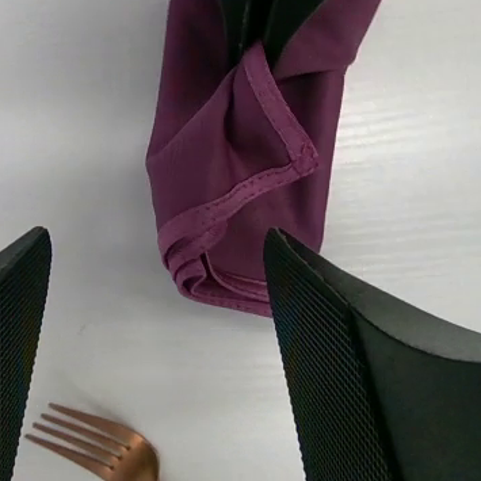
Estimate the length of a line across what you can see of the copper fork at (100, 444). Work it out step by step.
True size ≈ 5.8 cm
Edges: (45, 413), (159, 479)
Size in the image = √((159 − 45)² + (479 − 413)²) = 132 px
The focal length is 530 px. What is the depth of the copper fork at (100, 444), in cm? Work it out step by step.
Depth = focal length × true size ÷ size in the image = 530 × 5.8 ÷ 132 = 23.3 cm
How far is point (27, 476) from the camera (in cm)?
24.1
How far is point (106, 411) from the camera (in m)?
0.24
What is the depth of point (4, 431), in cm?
10.9
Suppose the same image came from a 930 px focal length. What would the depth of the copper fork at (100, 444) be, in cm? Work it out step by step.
Depth = focal length × true size ÷ size in the image = 930 × 5.8 ÷ 132 = 40.9 cm
